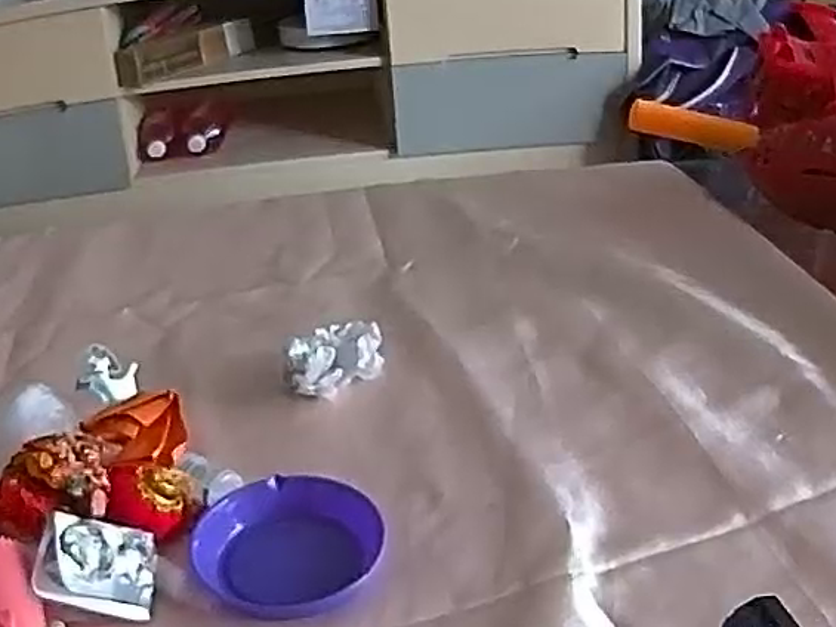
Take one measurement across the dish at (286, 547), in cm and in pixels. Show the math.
Actual size ≈ 7.8 cm
Edge pixels: (188, 547), (385, 547)
Apparent size = 385 - 188 = 197 px
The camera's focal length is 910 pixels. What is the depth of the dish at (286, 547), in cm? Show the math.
Depth = focal length * actual size / apparent size = 910 * 7.8 / 197 = 36.0 cm
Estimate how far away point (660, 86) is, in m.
1.58
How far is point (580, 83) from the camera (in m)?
1.63
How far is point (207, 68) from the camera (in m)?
1.66
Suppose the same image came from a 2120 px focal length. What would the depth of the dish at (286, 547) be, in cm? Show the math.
Depth = focal length * actual size / apparent size = 2120 * 7.8 / 197 = 83.9 cm
